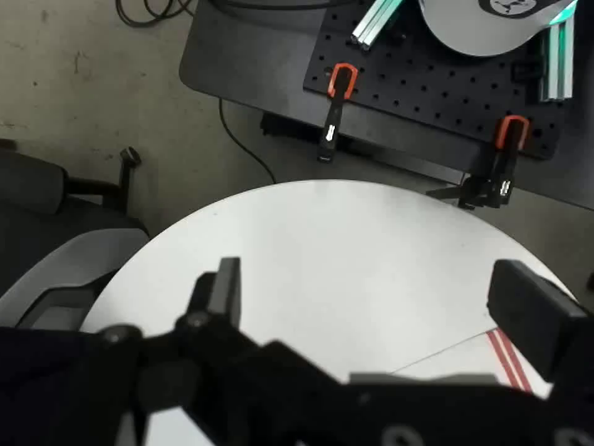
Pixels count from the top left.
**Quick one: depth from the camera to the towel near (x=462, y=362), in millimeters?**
703 millimeters.

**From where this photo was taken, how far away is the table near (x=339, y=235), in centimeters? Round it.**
73 centimeters.

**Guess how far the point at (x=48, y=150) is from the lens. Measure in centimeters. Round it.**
173 centimeters.

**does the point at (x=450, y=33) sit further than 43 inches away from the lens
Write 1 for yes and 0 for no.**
0

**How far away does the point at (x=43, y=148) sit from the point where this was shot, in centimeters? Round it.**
173 centimeters.

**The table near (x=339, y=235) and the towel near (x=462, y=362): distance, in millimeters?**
269 millimeters.

